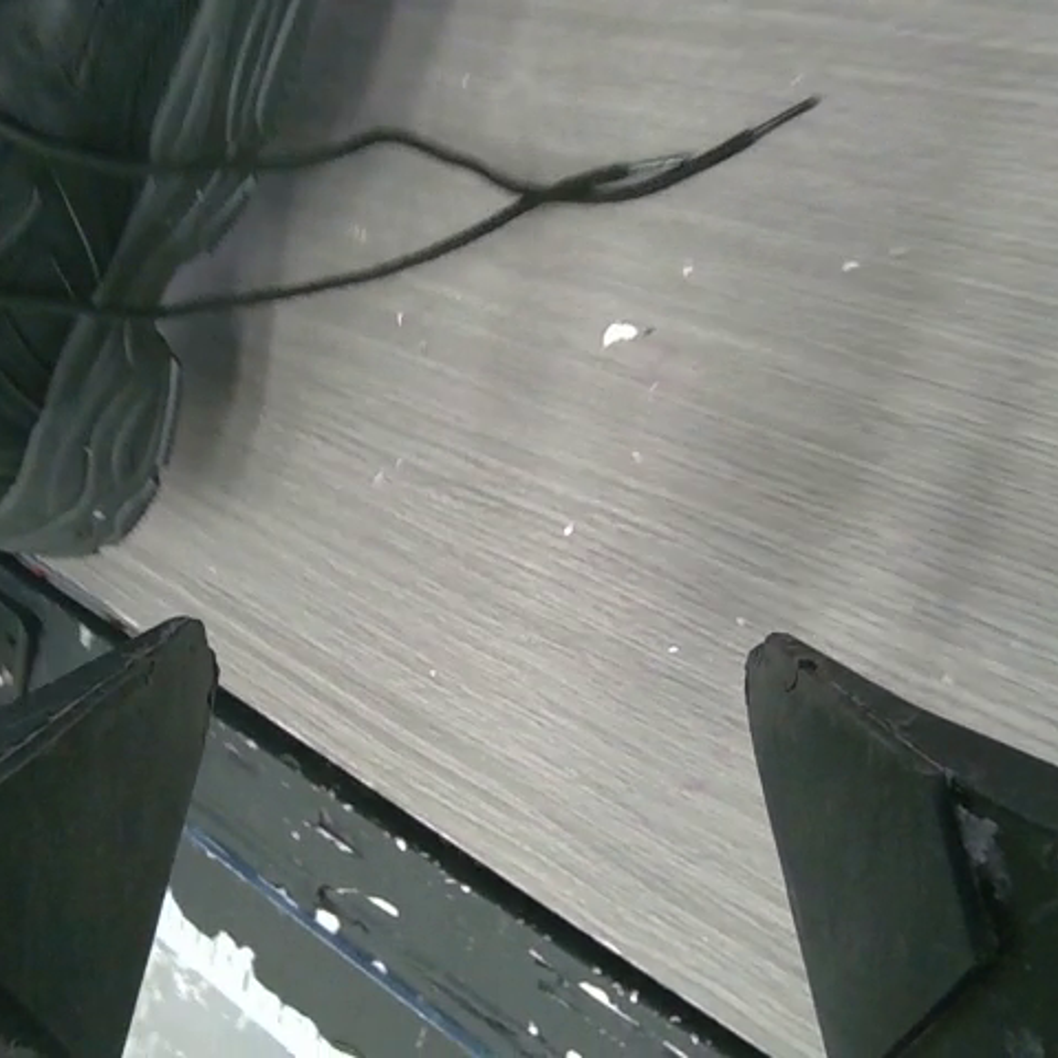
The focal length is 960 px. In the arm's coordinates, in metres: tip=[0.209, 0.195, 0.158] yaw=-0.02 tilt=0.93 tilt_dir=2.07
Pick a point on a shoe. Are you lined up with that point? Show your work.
Shoe: pixel (12, 406)
Spot straight below the gripper: (768, 545)
Gap right in the image ~ -0.204 m
Gap up in the image ~ 0.038 m
Image right, in the arm's axes = (cos(yaw), sin(yaw)) = (cos(-0.02), sin(-0.02)) = (1.000, -0.020)
Image up, in the arm's axes = (-sin(yaw), cos(yaw)) = (0.020, 1.000)
Move = gap right * image right + gap up * image up = -0.204 * (1.000, -0.020) + 0.038 * (0.020, 1.000) = (-0.203, 0.042) m
New position = tip + move = (0.209, 0.195) + (-0.203, 0.042) = (0.006, 0.237) m
Distance to move = sqrt((-0.203)**2 + 0.042**2) = 0.207 m
Lined up (within 0.02 m)? 0.207 >= 0.02, so no
